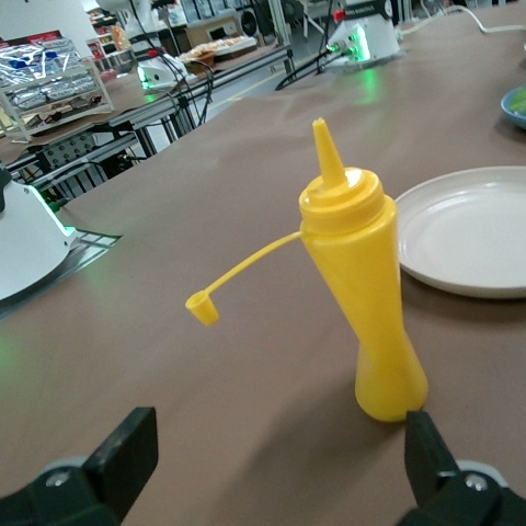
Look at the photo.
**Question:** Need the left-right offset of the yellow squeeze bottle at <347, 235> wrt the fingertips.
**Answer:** 2.5 cm right, approximately.

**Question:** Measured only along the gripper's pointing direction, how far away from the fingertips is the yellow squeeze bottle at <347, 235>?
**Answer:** 1.8 cm forward.

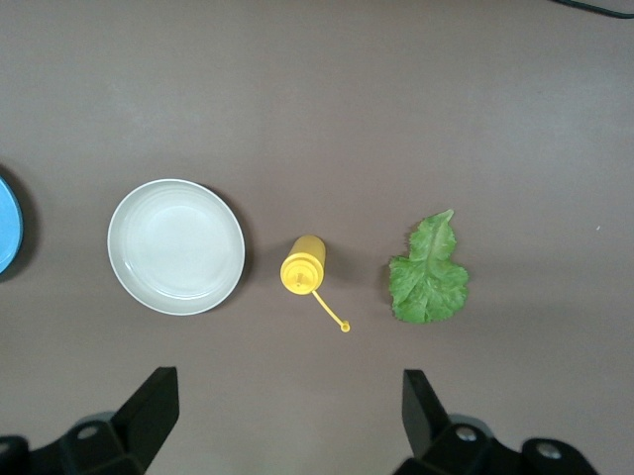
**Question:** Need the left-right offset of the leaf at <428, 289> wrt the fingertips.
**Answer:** 16.9 cm right, approximately.

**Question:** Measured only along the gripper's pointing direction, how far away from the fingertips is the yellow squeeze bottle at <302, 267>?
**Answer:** 24.9 cm forward.

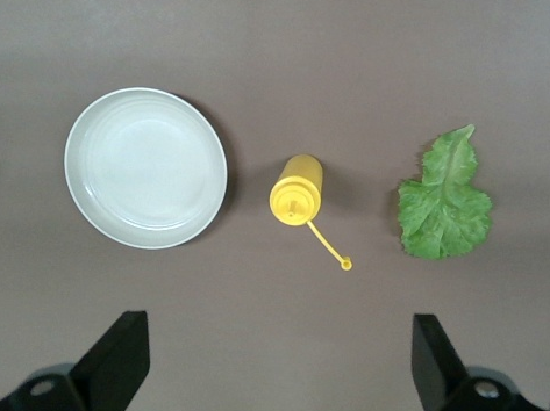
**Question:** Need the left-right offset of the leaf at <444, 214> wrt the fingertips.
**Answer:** 17.0 cm right, approximately.

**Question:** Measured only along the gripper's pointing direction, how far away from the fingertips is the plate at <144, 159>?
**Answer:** 39.8 cm forward.

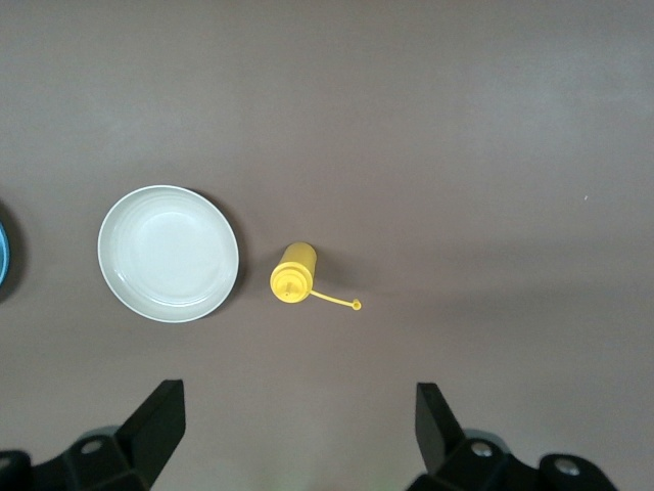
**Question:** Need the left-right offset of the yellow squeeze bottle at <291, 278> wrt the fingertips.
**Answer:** 2.8 cm left, approximately.

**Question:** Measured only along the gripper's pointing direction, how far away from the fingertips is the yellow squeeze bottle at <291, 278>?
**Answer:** 26.5 cm forward.

